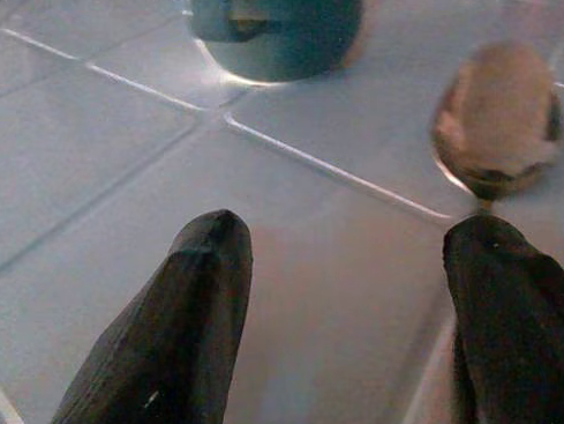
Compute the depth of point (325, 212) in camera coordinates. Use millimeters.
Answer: 138 mm
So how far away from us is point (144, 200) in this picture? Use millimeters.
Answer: 152 mm
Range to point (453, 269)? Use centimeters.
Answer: 8.8 cm
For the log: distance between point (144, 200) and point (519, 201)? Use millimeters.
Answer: 114 mm
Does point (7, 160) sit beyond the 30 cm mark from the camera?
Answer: no
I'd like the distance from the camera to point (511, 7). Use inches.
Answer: 9.1 in
